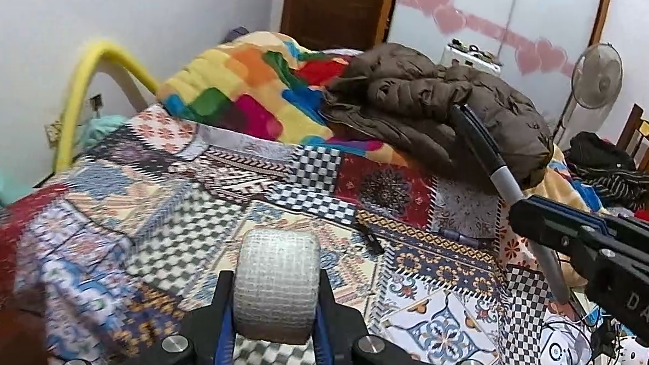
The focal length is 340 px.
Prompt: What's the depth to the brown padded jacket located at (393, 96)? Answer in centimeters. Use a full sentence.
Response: The distance between the lens and the brown padded jacket located at (393, 96) is 67.0cm.

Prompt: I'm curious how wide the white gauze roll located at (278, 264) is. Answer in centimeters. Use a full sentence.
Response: To grasp the white gauze roll located at (278, 264), the gripper must open about 2.4cm.

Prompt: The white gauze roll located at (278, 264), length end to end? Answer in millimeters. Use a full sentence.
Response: The longest visible dimension of the white gauze roll located at (278, 264) is 35mm.

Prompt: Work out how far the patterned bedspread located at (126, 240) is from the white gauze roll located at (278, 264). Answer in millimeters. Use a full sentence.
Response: The distance separating the patterned bedspread located at (126, 240) and the white gauze roll located at (278, 264) is roughly 406mm.

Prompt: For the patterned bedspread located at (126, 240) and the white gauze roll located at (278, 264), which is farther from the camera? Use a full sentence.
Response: Out of the patterned bedspread located at (126, 240) and the white gauze roll located at (278, 264), the one further from the camera is the patterned bedspread.

